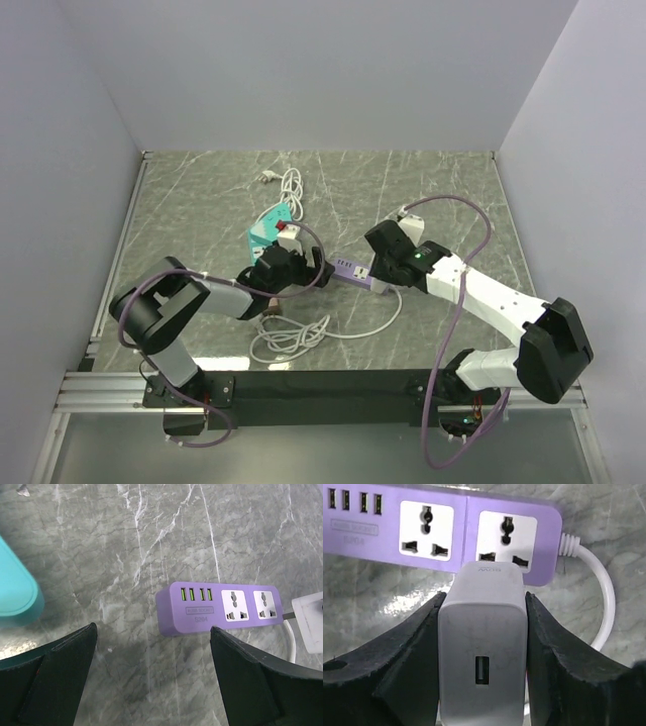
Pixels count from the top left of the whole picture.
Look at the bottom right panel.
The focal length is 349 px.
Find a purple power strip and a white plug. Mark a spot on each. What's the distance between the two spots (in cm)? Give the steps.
Purple power strip: pixel (385, 523), depth ~ 21.5 cm
White plug: pixel (480, 668), depth ~ 12.2 cm
Difference in the image plane ~ 8.8 cm
Depth difference = 21.5 - 12.2 = 9.3 cm
Straight-line distance = sqrt(difference in the image plane**2 + depth difference**2) = sqrt(8.8**2 + 9.3**2) = 12.8 cm
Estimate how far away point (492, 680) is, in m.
0.122
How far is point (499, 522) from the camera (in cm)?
20.3
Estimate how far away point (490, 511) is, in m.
0.202
